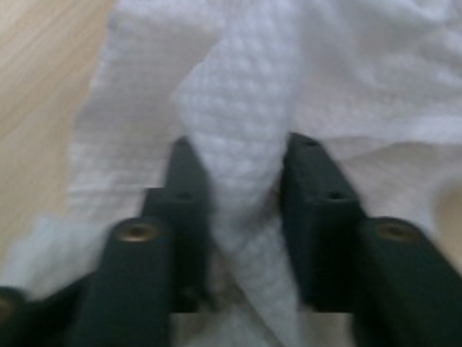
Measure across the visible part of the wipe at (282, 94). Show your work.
Real size ≈ 9.2 cm
Opposite edges: (111, 21), (449, 166)
Size in the image = sqrt((449 - 111)^2 + (166 - 21)^2) = 368 px
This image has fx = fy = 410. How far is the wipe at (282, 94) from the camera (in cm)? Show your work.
Depth = focal length * real size / size in the image = 410 * 9.2 / 368 = 10.2 cm
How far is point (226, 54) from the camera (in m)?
0.085
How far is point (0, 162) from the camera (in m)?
0.117
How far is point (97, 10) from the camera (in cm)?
14.3
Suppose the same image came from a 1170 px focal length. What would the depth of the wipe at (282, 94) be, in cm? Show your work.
Depth = focal length * real size / size in the image = 1170 * 9.2 / 368 = 29.2 cm
